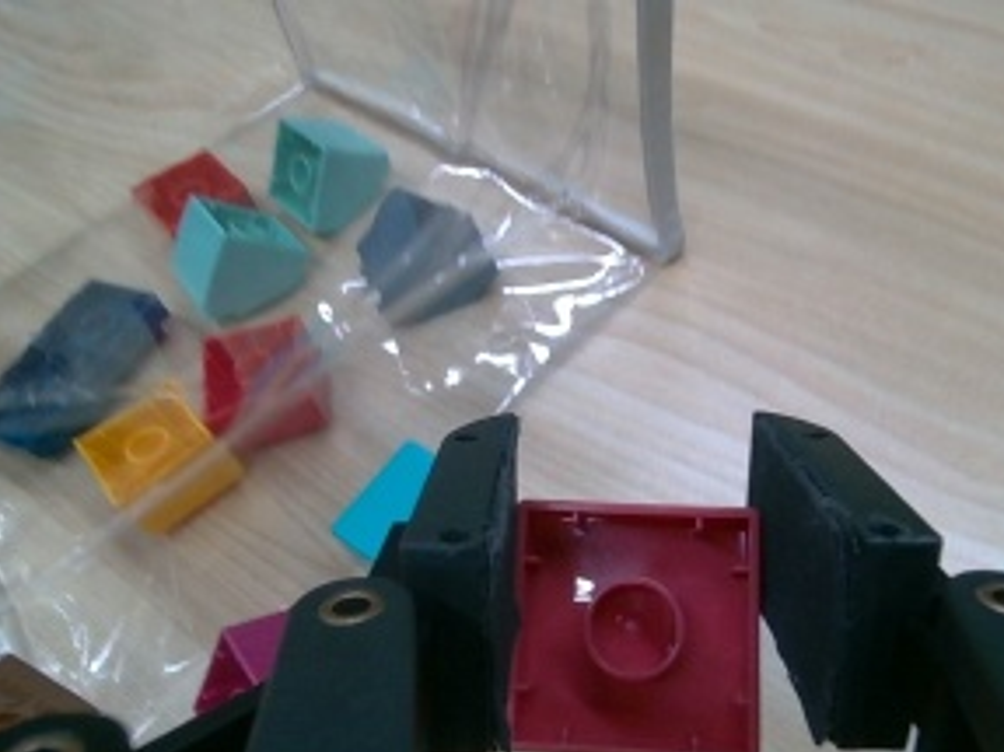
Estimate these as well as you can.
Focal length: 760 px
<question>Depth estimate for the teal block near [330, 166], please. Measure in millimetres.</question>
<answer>271 millimetres</answer>
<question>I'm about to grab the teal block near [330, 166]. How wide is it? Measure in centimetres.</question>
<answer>4.4 centimetres</answer>
